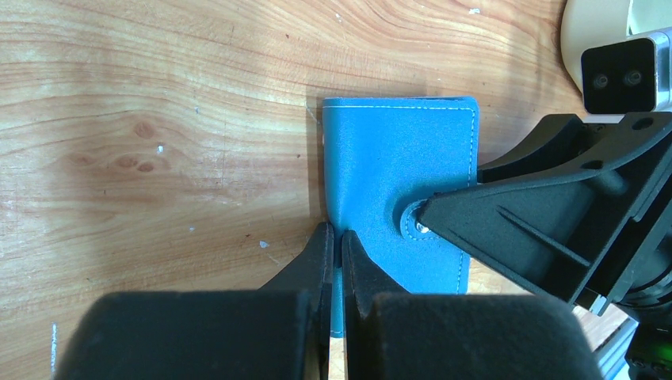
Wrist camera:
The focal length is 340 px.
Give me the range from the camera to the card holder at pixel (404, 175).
~143 mm

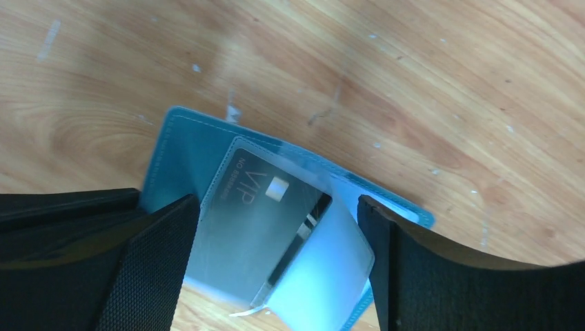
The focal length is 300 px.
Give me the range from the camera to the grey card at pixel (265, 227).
~136 mm

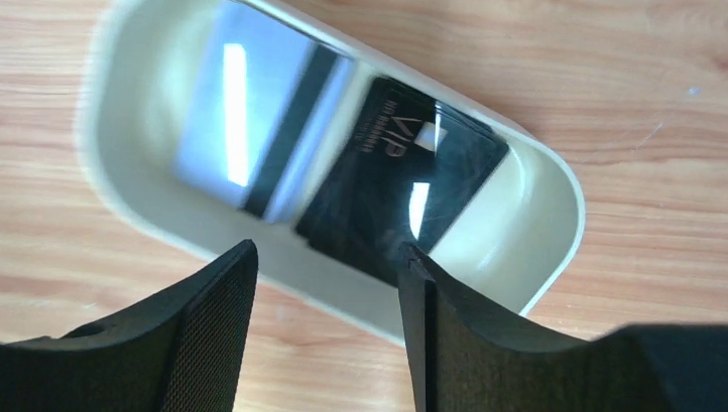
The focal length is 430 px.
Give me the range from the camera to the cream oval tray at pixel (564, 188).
~181 mm

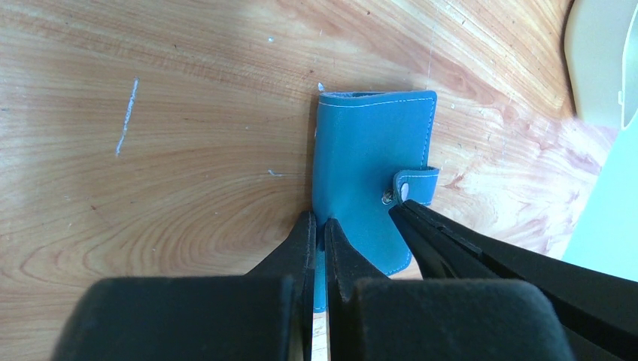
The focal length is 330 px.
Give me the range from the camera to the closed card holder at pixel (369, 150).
~145 mm

